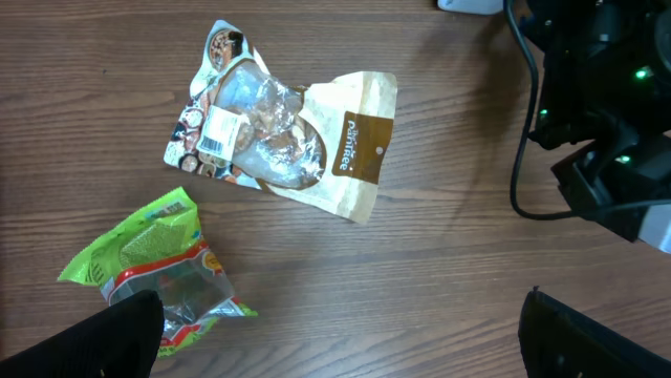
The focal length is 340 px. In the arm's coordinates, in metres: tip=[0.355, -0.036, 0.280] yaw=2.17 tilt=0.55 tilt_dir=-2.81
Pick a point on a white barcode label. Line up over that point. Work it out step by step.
White barcode label: at (215, 145)
Going straight down, the gripper lands at: (295, 238)
Gap right in the picture ≈ -0.084 m
Gap up in the picture ≈ 0.096 m
Picture right, in the arm's axes = (cos(yaw), sin(yaw)) = (cos(2.17), sin(2.17)) = (-0.564, 0.826)
Picture up, in the arm's axes = (-sin(yaw), cos(yaw)) = (-0.826, -0.564)
Move = gap right * picture right + gap up * picture up = -0.084 * (-0.564, 0.826) + 0.096 * (-0.826, -0.564) = (-0.032, -0.124) m
Target = tip + move = (0.355, -0.036) + (-0.032, -0.124) = (0.323, -0.160) m
Distance to move = sqrt((-0.032)^2 + (-0.124)^2) = 0.128 m
Already lined up (within 0.02 m)? 0.128 >= 0.02, so no
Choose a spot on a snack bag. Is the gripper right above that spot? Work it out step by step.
Snack bag: at (283, 140)
Going straight down, the gripper lands at: (295, 238)
Gap right in the picture ≈ -0.015 m
Gap up in the picture ≈ 0.104 m
Picture right, in the arm's axes = (cos(yaw), sin(yaw)) = (cos(2.17), sin(2.17)) = (-0.564, 0.826)
Picture up, in the arm's axes = (-sin(yaw), cos(yaw)) = (-0.826, -0.564)
Move = gap right * picture right + gap up * picture up = -0.015 * (-0.564, 0.826) + 0.104 * (-0.826, -0.564) = (-0.077, -0.071) m
Target = tip + move = (0.355, -0.036) + (-0.077, -0.071) = (0.278, -0.107) m
Distance to move = sqrt((-0.077)^2 + (-0.071)^2) = 0.105 m
Lined up (within 0.02 m)? 0.105 >= 0.02, so no
